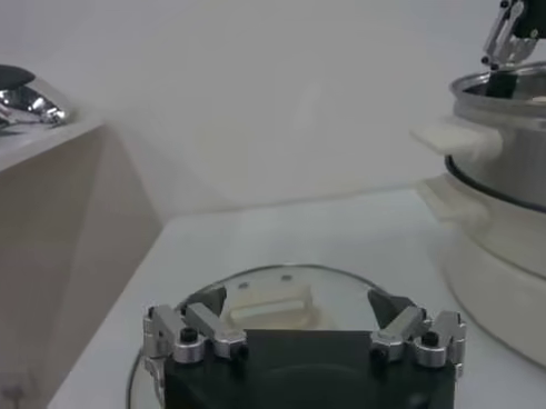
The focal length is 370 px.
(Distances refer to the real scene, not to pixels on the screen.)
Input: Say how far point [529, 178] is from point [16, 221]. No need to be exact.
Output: Roughly 0.86 m.
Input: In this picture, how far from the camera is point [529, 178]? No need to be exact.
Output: Roughly 0.25 m.
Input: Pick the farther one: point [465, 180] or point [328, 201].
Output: Point [328, 201].
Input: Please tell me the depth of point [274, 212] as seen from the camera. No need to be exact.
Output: Roughly 0.66 m.
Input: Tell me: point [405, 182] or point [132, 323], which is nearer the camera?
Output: Point [132, 323].
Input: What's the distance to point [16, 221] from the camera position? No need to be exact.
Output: Roughly 0.75 m.
